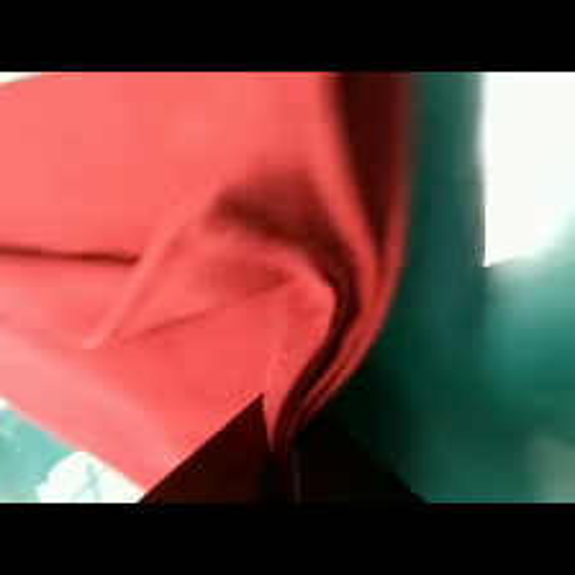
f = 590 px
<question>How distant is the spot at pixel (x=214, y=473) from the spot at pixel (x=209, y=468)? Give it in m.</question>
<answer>~0.002 m</answer>
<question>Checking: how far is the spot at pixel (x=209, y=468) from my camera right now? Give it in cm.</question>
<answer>Somewhere near 11.7 cm.</answer>
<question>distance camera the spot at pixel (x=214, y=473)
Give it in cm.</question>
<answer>The spot at pixel (x=214, y=473) sits about 11.5 cm away.</answer>
